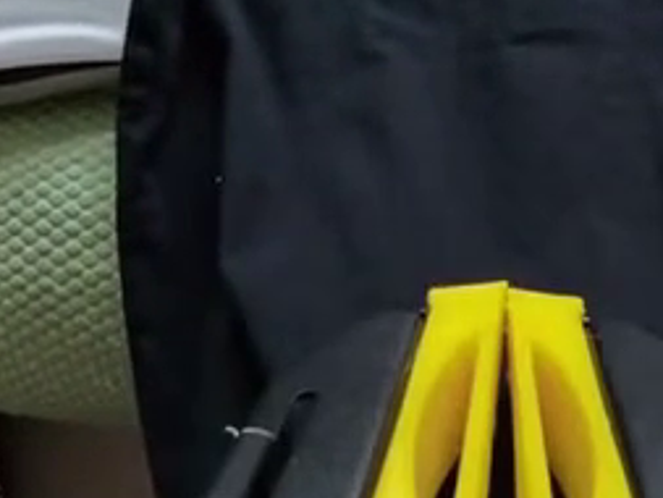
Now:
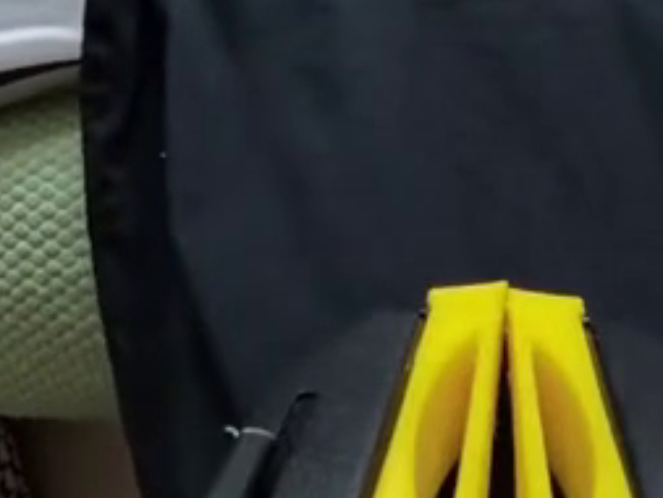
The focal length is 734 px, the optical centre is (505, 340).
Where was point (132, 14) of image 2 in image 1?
[177, 21]
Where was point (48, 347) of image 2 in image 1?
[60, 346]
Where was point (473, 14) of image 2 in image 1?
[514, 54]
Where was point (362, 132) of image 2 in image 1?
[402, 161]
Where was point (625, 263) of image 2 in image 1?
[650, 307]
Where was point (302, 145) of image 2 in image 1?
[341, 168]
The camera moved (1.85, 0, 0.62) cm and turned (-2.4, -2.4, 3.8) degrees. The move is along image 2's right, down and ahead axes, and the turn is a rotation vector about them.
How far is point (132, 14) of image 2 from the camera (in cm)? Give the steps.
Same point in image 1: (177, 21)
Lens distortion: too large to triangulate
Estimated depth ≈ 23.9 cm
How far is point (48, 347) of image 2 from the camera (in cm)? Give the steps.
Same point in image 1: (60, 346)
Lens distortion: too large to triangulate
Estimated depth ≈ 27.0 cm
